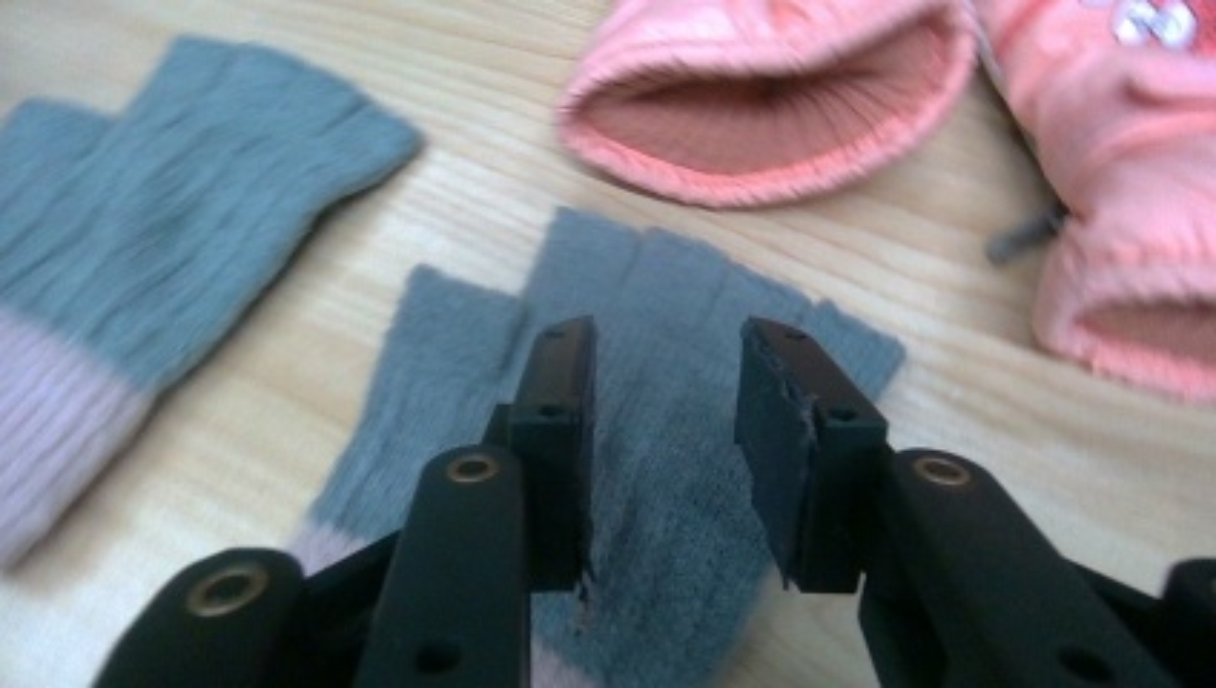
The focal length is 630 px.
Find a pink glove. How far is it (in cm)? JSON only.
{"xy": [744, 101], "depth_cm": 15.8}
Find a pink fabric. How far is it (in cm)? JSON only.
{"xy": [73, 411], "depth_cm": 14.1}
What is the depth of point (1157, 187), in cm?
12.5
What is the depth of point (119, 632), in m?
0.135
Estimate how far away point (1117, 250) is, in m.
0.125
